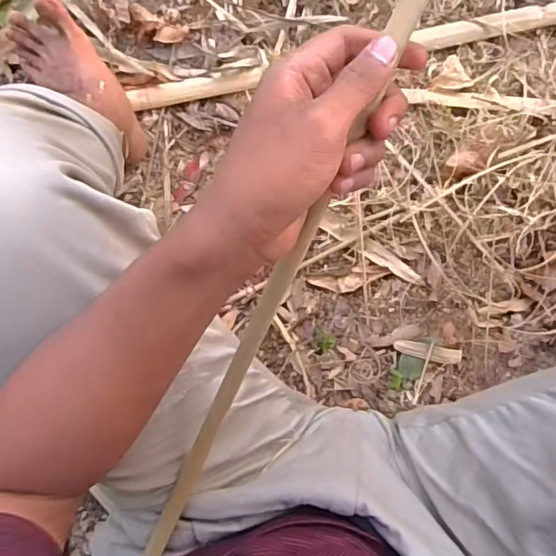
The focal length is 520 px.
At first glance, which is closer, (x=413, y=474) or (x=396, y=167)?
(x=413, y=474)

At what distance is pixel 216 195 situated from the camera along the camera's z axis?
9.81 inches

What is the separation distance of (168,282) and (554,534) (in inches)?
12.24

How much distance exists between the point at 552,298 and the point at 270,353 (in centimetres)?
36.6

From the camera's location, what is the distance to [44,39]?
688 millimetres

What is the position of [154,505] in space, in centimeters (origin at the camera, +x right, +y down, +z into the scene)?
(-9.9, 18.1, 42.5)

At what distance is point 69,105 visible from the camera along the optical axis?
0.45 m

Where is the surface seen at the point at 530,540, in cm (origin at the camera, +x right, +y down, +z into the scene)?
(17.7, 18.4, 36.7)

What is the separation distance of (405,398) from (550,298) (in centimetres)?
22.7

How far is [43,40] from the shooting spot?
0.69m

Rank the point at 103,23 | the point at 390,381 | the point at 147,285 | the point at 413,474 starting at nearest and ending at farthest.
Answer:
the point at 147,285, the point at 413,474, the point at 390,381, the point at 103,23

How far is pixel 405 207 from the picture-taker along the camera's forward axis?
2.183 feet

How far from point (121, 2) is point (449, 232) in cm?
54.9

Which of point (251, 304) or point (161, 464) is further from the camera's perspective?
point (251, 304)

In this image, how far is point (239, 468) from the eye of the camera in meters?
0.43

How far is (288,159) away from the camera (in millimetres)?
236

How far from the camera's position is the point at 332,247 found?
695 mm

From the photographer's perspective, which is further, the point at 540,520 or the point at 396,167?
the point at 396,167

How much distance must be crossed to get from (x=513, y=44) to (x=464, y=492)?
587 millimetres

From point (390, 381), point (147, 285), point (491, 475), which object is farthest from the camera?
point (390, 381)

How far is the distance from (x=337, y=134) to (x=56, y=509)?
266 millimetres

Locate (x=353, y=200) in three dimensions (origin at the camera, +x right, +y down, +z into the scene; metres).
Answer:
(0.100, -0.103, 0.688)

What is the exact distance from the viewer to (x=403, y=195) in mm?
672
